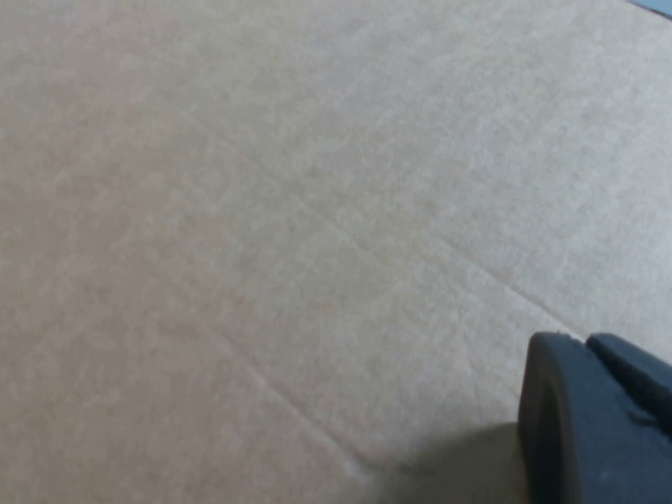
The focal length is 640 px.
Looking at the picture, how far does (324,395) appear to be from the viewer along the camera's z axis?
0.134m

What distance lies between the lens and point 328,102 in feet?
0.653

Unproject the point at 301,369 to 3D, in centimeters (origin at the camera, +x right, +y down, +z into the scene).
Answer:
(-0.8, 2.4, 13.8)

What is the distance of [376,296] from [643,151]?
0.315ft

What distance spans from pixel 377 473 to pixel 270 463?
0.82 inches

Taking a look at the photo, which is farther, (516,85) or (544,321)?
(516,85)

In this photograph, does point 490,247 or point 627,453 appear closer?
point 627,453

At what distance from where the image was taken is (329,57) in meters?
0.214

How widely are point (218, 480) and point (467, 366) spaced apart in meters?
0.057

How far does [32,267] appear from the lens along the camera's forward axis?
0.154m

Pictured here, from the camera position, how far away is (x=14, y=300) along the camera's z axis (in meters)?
0.149

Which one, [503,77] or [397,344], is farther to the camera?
[503,77]

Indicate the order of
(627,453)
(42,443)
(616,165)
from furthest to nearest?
(616,165)
(42,443)
(627,453)

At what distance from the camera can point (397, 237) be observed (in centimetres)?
16.2

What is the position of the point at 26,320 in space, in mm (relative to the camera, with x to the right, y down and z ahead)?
(-70, 14, 145)

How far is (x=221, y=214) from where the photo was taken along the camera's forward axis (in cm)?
16.6

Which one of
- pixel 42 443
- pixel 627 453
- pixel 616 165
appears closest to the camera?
pixel 627 453

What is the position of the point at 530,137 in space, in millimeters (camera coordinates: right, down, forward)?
(57, -36, 190)

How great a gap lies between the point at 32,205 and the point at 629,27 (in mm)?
208

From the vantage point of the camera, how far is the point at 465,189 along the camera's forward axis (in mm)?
176

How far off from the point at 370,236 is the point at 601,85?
103 mm

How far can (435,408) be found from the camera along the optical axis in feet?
0.436

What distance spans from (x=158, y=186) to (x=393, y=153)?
6.6cm
